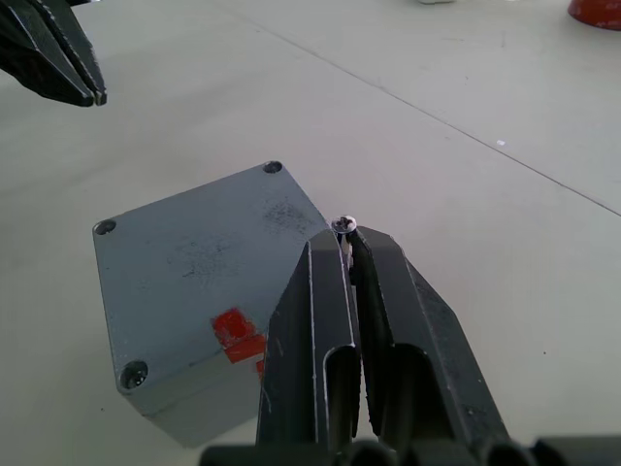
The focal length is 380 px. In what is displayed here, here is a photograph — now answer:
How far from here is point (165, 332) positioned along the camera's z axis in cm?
10.5

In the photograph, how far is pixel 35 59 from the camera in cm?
11.6

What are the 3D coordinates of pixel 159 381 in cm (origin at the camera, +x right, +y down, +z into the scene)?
(-3.8, 3.8, 9.7)

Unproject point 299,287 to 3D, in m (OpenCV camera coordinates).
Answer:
(-0.002, 0.011, 0.073)

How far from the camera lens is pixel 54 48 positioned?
0.118 meters

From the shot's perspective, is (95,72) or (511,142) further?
(511,142)

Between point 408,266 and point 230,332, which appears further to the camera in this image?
point 230,332

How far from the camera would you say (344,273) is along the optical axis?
7.4cm

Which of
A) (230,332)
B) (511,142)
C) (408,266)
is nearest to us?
(408,266)

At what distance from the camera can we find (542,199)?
0.693 feet

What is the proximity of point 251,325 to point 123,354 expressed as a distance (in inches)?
1.35

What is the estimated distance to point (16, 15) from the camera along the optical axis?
0.112 m

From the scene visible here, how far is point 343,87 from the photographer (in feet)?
1.029

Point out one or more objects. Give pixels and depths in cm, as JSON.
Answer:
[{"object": "small screw", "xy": [343, 224], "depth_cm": 10.6}]

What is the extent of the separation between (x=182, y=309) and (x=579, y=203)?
211 mm

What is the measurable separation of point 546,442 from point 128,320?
0.101 metres

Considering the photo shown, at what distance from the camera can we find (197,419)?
120mm

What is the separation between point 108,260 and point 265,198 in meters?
0.056
